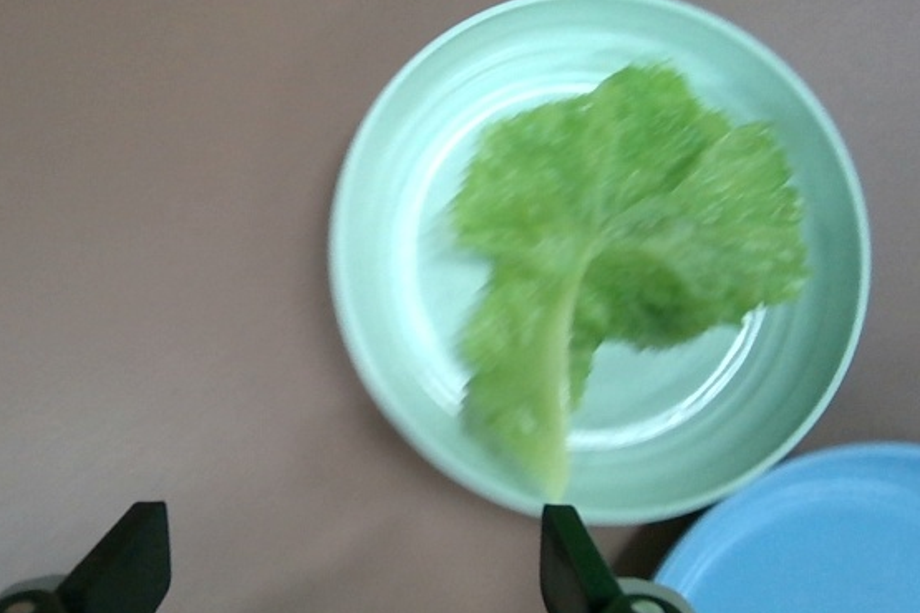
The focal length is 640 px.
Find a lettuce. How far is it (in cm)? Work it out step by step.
Location: (634, 217)
Endpoints: (466, 361), (744, 124)
Span in the image = √((744 - 466)² + (361 - 124)²) = 365 px
Physical span ≈ 13.8 cm
Distance = focal length · physical span / span in the image = 640 · 13.8 / 365 = 24.2 cm
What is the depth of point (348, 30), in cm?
26.9
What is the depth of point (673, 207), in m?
0.24
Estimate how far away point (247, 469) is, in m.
0.25
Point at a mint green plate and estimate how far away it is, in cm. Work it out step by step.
Location: (685, 423)
Endpoints: (330, 255), (869, 255)
Span in the image = 869 - 330 = 539 px
Physical span ≈ 19.6 cm
Distance = focal length · physical span / span in the image = 640 · 19.6 / 539 = 23.3 cm
